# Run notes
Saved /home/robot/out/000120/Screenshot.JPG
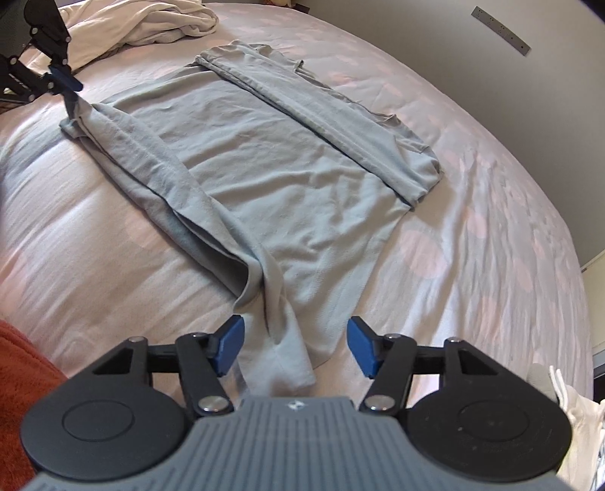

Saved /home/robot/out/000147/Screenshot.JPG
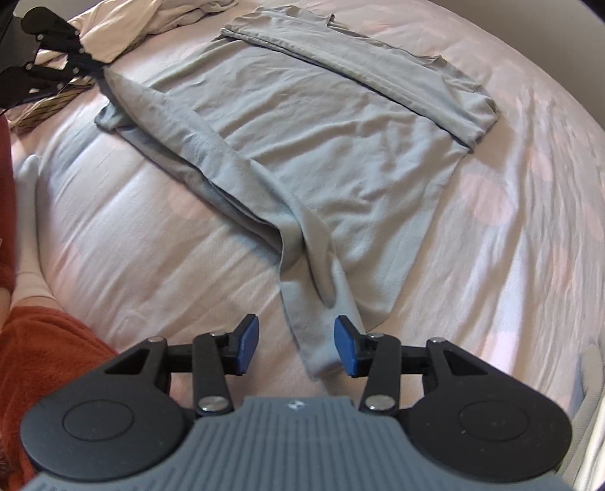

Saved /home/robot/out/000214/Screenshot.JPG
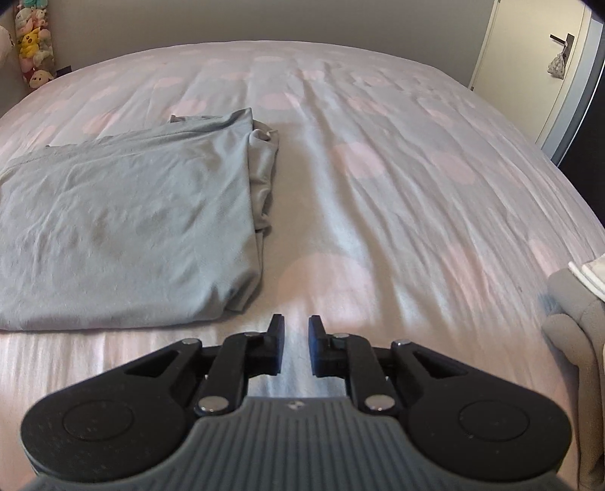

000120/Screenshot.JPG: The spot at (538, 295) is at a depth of 39.5 centimeters.
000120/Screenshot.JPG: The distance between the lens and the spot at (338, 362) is 21.6 centimeters.
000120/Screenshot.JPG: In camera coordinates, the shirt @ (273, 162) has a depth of 31.2 centimeters.
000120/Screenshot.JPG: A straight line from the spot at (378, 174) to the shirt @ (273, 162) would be 14.7 centimeters long.
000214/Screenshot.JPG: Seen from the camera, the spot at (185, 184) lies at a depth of 24.4 centimeters.
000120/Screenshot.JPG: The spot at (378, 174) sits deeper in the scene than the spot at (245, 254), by 15.6 centimeters.
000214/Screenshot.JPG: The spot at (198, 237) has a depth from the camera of 21.4 centimeters.
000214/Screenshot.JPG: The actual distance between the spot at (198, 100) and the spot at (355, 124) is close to 25.8 centimeters.
